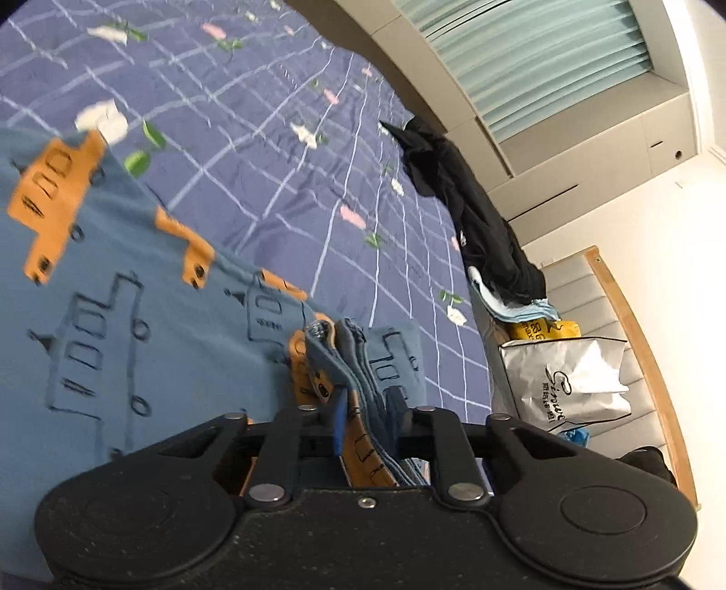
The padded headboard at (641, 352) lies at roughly 117 cm from the camera.
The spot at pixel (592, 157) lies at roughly 161 cm from the camera.
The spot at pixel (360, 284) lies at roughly 31 cm from the camera.
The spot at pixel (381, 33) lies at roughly 120 cm from the camera.
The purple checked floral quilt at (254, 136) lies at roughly 30 cm from the camera.
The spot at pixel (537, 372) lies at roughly 78 cm from the camera.
